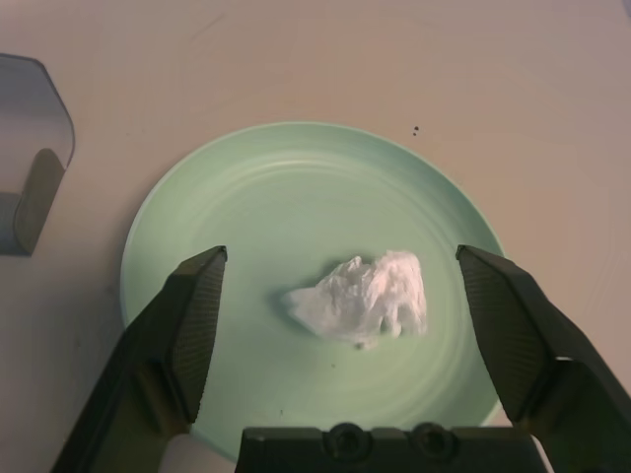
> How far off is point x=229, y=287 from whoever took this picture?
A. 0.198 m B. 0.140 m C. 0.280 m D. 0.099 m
A. 0.198 m
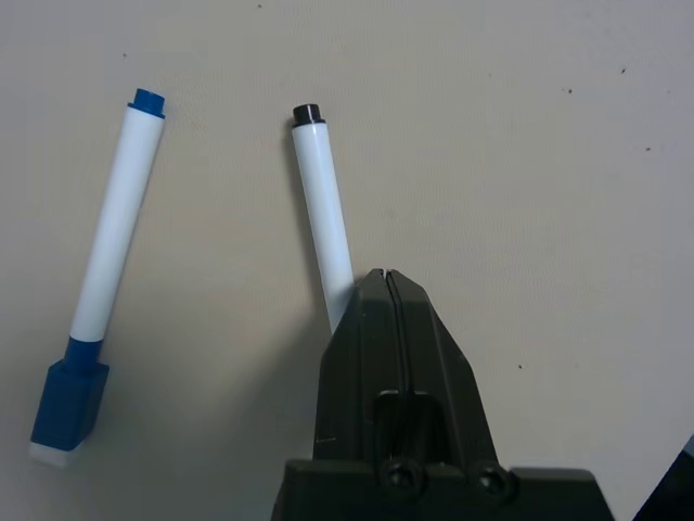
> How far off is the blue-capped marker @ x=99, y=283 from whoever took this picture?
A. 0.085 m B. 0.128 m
B. 0.128 m
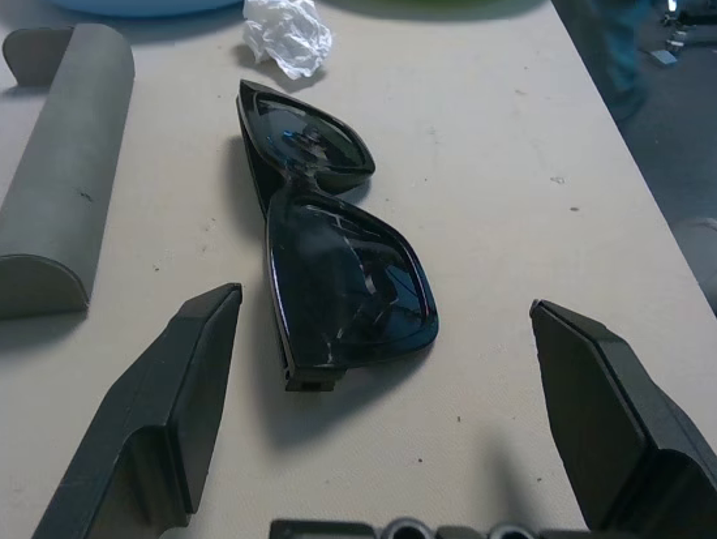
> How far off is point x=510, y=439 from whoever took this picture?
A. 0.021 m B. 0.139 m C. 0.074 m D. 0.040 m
B. 0.139 m
